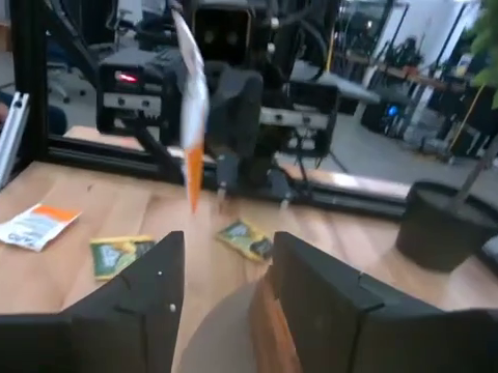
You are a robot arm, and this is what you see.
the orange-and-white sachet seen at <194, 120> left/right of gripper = left
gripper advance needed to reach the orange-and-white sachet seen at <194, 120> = 84 mm
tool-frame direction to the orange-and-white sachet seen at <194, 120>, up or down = up
